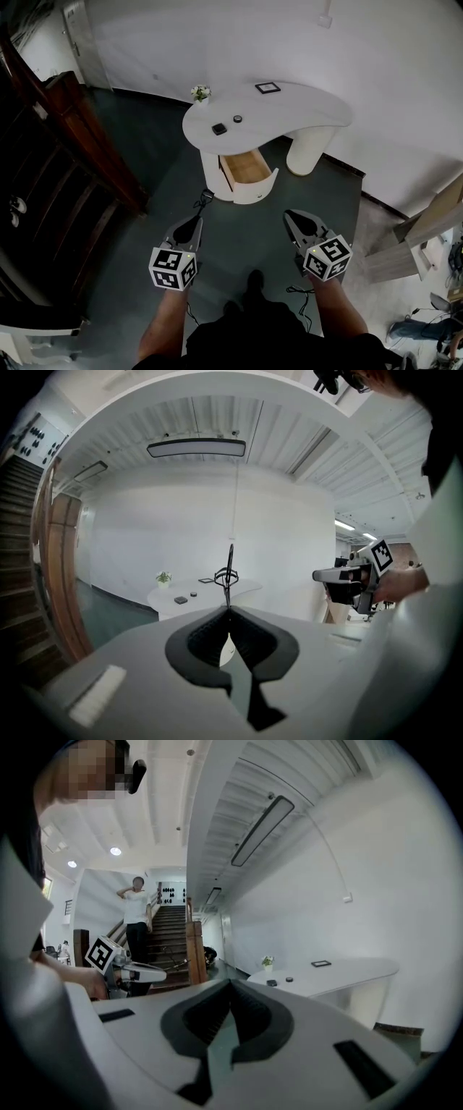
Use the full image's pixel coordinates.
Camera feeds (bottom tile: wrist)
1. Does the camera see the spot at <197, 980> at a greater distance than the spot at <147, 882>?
No
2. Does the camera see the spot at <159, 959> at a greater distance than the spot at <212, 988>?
Yes
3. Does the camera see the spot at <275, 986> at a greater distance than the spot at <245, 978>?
No
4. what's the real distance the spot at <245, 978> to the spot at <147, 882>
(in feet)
The real-world distance between the spot at <245, 978> and the spot at <147, 882> is approximately 14.3 ft.
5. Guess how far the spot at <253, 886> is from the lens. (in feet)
The camera sees the spot at <253, 886> at a depth of 7.3 ft.
